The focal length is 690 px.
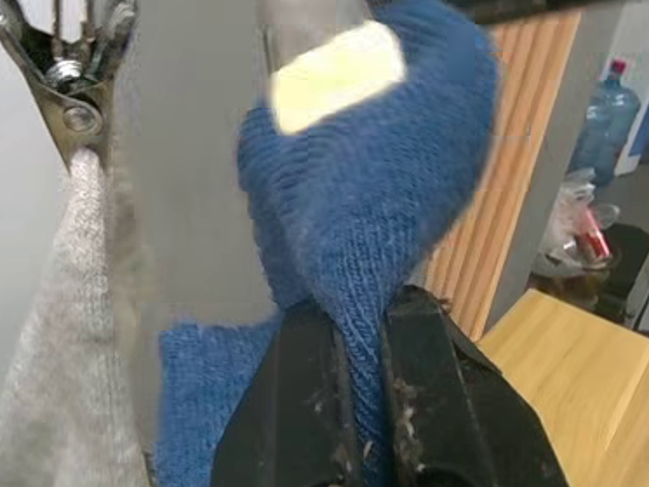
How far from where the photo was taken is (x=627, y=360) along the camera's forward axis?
18.58 inches

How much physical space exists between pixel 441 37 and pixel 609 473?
0.34 metres

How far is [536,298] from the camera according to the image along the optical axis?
526mm

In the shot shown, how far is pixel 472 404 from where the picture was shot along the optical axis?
7.2 centimetres

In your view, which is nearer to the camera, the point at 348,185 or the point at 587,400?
the point at 348,185

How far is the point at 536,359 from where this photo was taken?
45.7cm

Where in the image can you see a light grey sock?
(73,433)

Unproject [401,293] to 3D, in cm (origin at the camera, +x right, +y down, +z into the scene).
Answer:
(1.0, 0.7, 9.4)

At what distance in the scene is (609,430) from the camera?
0.41 meters

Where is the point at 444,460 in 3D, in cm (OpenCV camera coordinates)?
(1.1, 2.0, 6.4)

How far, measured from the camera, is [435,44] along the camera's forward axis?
4.03 inches

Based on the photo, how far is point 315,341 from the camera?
0.09m

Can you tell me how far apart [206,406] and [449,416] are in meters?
0.05

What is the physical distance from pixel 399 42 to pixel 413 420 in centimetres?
6.2

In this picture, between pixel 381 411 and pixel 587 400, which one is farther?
pixel 587 400

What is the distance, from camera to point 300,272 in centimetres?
9.8

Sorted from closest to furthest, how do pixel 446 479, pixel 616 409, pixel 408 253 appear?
1. pixel 446 479
2. pixel 408 253
3. pixel 616 409
